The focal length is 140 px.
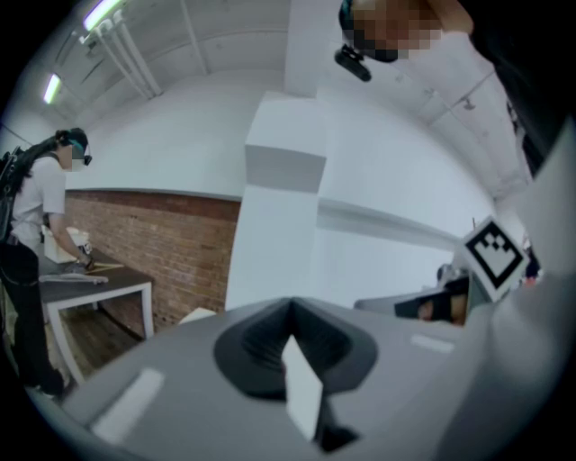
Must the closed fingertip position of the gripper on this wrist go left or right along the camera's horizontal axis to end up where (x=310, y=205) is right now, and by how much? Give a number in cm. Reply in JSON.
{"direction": "right", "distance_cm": 10.6}

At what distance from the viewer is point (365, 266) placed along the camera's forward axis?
2.871ft

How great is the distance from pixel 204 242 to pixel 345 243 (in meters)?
0.954

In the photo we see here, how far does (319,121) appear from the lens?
2.091ft

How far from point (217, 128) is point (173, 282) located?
1.183m

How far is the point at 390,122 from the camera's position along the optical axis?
39.38 inches

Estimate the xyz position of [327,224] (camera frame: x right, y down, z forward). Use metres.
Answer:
(0.259, -0.037, 0.895)

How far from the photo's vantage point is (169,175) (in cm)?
73.0

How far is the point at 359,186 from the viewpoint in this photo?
0.797 meters

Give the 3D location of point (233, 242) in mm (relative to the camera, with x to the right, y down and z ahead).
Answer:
(-358, 81, 840)

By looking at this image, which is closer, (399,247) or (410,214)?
(410,214)

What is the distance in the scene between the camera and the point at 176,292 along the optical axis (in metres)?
0.753

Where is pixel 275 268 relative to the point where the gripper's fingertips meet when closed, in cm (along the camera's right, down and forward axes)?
(-7.2, 13.8, 54.3)

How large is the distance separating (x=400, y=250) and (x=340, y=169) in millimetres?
808

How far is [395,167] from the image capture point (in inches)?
34.38

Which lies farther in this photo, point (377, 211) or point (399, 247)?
point (399, 247)

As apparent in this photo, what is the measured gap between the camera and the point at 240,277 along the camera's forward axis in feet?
2.074

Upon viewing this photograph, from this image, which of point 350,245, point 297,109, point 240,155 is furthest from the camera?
point 350,245

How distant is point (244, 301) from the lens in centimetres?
61.6

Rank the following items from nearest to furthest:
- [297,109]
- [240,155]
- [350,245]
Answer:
[297,109], [240,155], [350,245]

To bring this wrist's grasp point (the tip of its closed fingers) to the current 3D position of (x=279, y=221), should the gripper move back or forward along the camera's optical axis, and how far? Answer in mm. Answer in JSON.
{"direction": "forward", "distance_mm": 579}

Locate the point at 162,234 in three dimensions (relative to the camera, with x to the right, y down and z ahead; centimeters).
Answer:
(-95.4, 3.3, 80.6)

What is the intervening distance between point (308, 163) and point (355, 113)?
0.964 meters

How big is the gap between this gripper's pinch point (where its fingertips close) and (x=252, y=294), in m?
0.610

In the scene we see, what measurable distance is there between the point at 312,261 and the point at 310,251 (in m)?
0.199

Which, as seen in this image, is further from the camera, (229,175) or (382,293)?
(382,293)

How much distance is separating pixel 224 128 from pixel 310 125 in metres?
0.657
